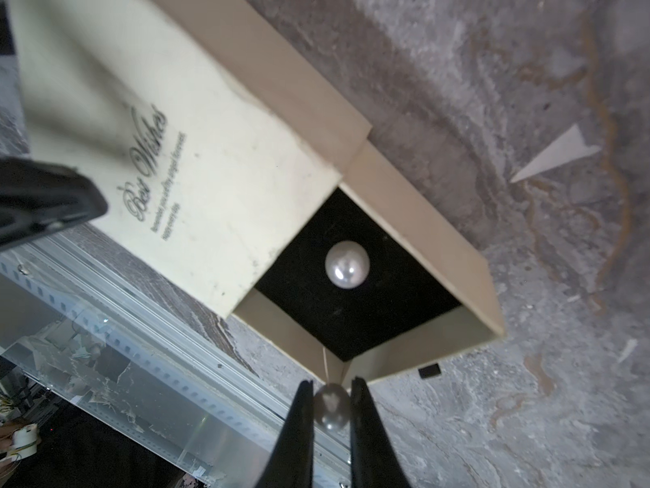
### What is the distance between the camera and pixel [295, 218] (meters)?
0.071

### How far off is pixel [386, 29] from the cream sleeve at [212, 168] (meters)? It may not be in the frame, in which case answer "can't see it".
0.057

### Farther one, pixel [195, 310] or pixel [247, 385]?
pixel [247, 385]

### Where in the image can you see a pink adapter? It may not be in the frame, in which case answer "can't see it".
can't see it

